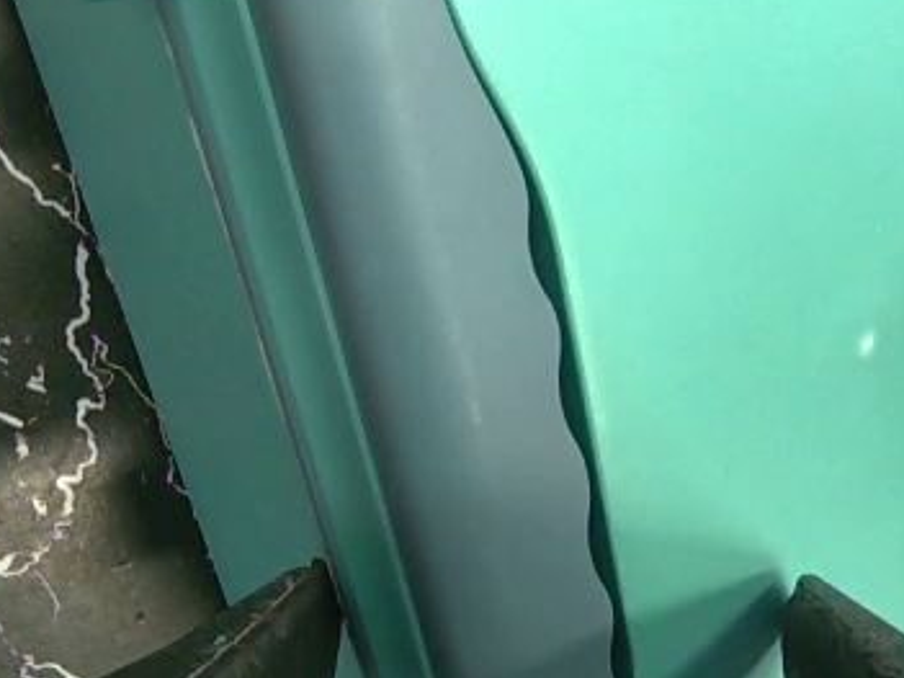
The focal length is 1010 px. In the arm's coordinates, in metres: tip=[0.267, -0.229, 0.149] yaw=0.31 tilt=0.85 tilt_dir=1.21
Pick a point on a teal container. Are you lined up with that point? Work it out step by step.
Teal container: at (547, 189)
Going straight down, the gripper lands at: (553, 594)
Offset right in the picture ≈ -0.016 m
Offset up in the picture ≈ 0.056 m
Picture right, in the arm's axes = (cos(yaw), sin(yaw)) = (cos(0.31), sin(0.31)) = (0.952, 0.305)
Picture up, in the arm's axes = (-sin(yaw), cos(yaw)) = (-0.305, 0.952)
Move = offset right × picture right + offset up × picture up = -0.016 × (0.952, 0.305) + 0.056 × (-0.305, 0.952) = (-0.032, 0.048) m
New position = tip + move = (0.267, -0.229) + (-0.032, 0.048) = (0.235, -0.181) m
Length of the move = √((-0.032)² + 0.048²) = 0.058 m
Lined up (within 0.02 m)? 0.058 ≥ 0.02, so no
